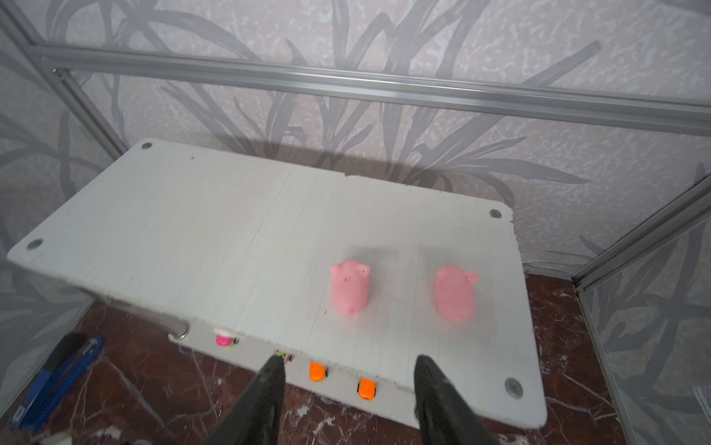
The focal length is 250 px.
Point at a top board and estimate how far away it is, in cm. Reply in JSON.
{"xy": [208, 235], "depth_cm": 26.4}
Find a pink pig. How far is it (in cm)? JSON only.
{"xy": [349, 284], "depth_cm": 20.3}
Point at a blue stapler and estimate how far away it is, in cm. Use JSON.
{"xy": [77, 348], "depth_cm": 49.3}
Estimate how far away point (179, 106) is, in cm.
53.2
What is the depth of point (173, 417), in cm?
46.0
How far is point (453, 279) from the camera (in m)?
0.204
